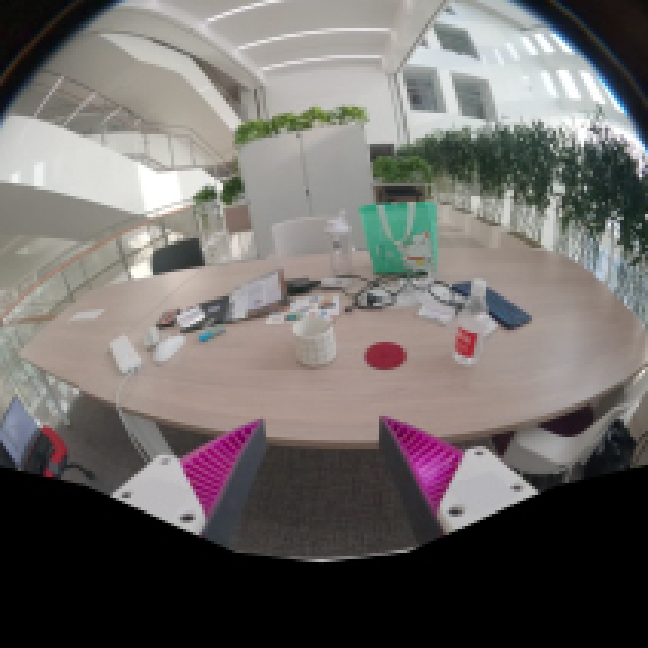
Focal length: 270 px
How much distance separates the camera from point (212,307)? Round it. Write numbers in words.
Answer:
three feet
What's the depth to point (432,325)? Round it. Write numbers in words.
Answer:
two feet
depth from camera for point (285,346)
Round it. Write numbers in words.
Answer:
two feet
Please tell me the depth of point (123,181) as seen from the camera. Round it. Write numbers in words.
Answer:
nine feet
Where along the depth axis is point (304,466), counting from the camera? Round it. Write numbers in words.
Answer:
four feet
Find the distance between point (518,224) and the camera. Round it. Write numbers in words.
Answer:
seven feet
